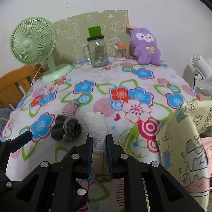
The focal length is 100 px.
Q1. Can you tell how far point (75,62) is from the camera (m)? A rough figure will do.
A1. 0.53 m

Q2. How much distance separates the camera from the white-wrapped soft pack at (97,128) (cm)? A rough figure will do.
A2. 12 cm

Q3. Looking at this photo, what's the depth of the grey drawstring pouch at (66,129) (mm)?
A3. 161 mm

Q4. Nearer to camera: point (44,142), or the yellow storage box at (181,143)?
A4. the yellow storage box at (181,143)

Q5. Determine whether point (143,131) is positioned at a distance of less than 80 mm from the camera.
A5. no

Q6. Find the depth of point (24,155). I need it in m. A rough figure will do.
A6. 0.16 m

